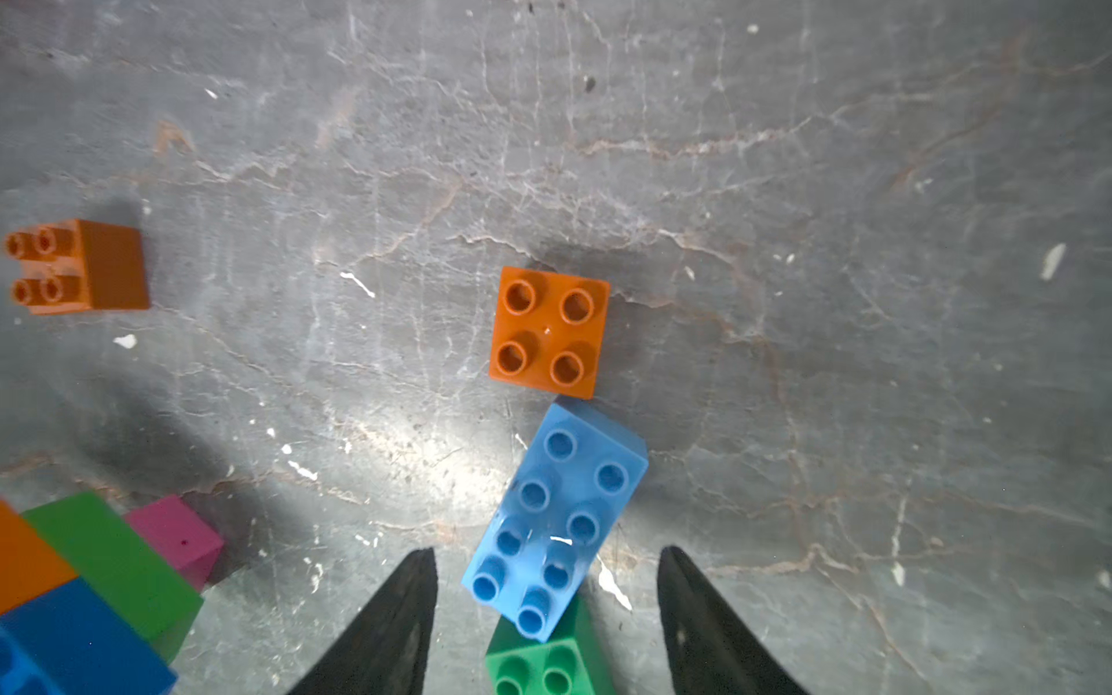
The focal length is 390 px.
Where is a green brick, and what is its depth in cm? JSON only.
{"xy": [115, 560], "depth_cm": 14.0}
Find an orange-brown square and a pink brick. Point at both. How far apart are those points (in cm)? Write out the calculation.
Orange-brown square: at (549, 333), depth ≈ 11.1 cm
Pink brick: at (180, 536), depth ≈ 15.8 cm
Offset in the image plane ≈ 16.7 cm
Depth offset = 15.8 − 11.1 = 4.7 cm
Straight-line distance = √(offset in the image plane² + depth offset²) = √(16.7² + 4.7²) = 17.3 cm
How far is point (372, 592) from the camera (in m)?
0.15
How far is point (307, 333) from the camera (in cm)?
15.0
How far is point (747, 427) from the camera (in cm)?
12.1
